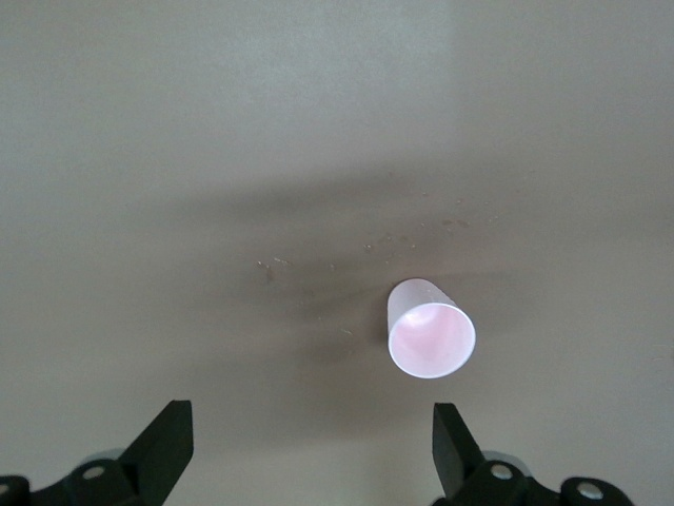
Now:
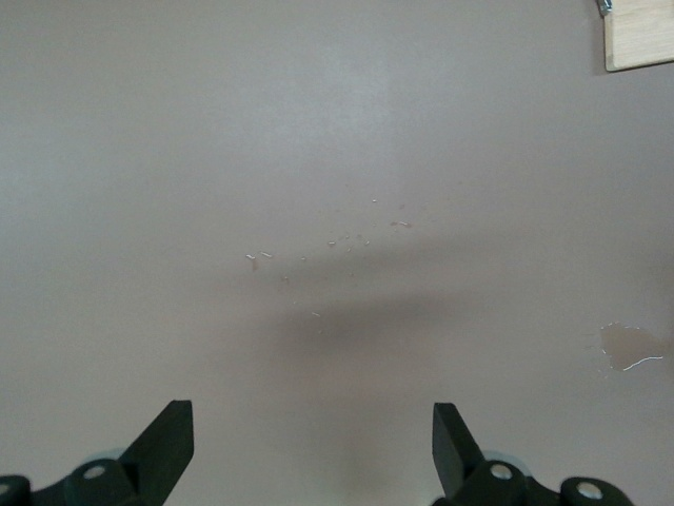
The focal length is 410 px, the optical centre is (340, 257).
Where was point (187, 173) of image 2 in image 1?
[177, 158]
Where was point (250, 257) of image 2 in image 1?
[264, 266]
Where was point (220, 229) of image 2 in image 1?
[224, 231]
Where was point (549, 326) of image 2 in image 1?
[616, 336]
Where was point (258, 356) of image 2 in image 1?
[275, 382]
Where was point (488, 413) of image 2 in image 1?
[538, 430]
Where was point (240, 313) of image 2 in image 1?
[252, 334]
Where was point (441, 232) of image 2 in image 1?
[505, 232]
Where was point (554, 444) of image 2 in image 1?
[606, 457]
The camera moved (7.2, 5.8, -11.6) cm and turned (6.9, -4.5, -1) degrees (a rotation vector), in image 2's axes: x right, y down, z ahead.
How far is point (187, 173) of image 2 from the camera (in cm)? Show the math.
In image 1: (177, 158)
Lens distortion: small
With the camera's turn undone = (177, 158) rotated by (-6.9, 4.5, 1) degrees = (218, 209)
Parallax in y = 209 - 173 = 36 px
Pixels from centre = 209 - 257 = -48 px
Depth = (focal length * move down - pixels from centre * move ahead) / parallax = (410 * 5.8 - (-48) * (-11.6)) / 36 = (2378 - 556.8) / 36 = 1821.2 / 36 = 50.6 cm
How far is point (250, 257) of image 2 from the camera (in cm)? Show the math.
In image 1: (264, 266)
Lens distortion: small
With the camera's turn undone = (264, 266) rotated by (-6.9, 4.5, 1) degrees = (296, 314)
Parallax in y = 314 - 257 = 57 px
Pixels from centre = 314 - 257 = 57 px
Depth = (focal length * move down - pixels from centre * move ahead) / parallax = (410 * 5.8 - 57 * (-11.6)) / 57 = (2378 - (-661.2)) / 57 = 3039.2 / 57 = 53.3 cm
